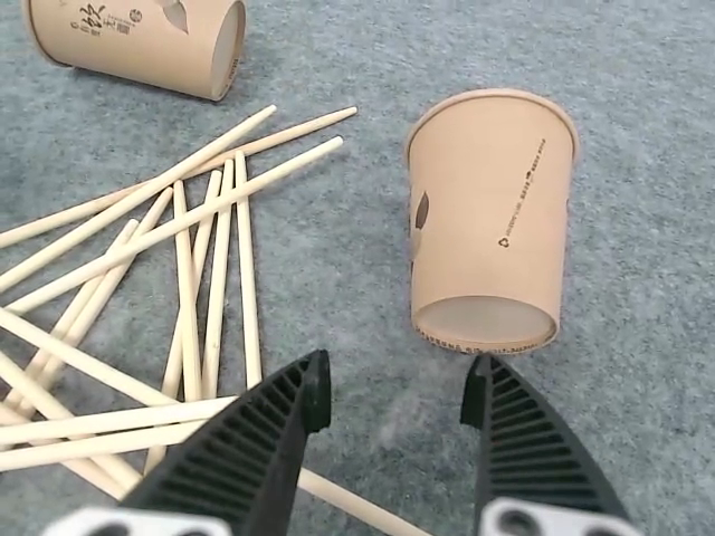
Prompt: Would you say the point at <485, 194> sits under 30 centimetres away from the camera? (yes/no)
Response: yes

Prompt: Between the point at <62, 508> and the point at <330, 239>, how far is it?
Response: 13.7 centimetres

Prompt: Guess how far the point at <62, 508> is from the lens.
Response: 16.0 centimetres

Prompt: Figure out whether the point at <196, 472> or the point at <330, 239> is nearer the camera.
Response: the point at <196, 472>

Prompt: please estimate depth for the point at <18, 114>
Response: 24.8 centimetres

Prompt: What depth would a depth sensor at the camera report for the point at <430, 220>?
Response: 18.0 centimetres

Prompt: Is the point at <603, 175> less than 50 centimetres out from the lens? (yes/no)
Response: yes

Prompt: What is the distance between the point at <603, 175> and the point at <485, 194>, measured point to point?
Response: 12.4 centimetres

